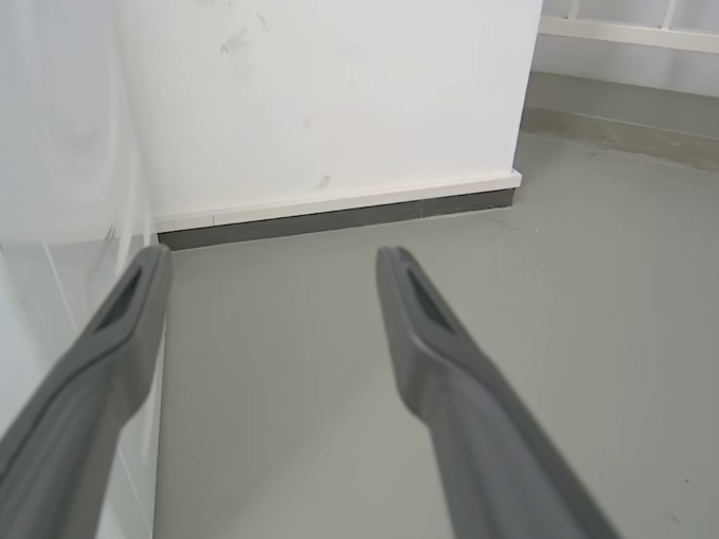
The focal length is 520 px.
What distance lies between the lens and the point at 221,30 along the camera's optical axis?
760mm

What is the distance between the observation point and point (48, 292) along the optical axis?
1.017 ft

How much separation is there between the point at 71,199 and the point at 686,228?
1056 mm

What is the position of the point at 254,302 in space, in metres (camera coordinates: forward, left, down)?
(0.854, 0.173, 0.053)

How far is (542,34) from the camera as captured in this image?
1479 mm

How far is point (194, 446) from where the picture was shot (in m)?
0.646

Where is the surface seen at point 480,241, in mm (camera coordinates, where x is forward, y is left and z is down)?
(1005, -213, -53)

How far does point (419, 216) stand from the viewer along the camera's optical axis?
3.449 ft

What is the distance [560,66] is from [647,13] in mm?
253

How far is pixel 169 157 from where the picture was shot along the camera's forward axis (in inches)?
33.77

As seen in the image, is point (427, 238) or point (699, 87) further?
point (699, 87)

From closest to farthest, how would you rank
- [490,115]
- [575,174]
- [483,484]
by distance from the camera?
[483,484] → [490,115] → [575,174]

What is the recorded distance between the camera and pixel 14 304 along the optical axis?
0.875ft

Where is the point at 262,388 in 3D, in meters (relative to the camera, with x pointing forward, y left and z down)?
(0.722, 0.135, 0.162)

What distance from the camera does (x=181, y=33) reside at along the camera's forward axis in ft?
2.449

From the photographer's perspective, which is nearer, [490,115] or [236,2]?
[236,2]

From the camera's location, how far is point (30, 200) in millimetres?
294

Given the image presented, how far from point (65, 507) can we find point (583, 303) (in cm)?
91.0

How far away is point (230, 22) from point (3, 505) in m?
0.822

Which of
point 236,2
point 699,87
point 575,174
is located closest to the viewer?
point 236,2

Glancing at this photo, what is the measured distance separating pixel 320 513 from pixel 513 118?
721 millimetres

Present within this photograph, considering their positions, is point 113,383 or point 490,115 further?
point 490,115

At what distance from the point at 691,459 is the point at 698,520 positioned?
79 mm
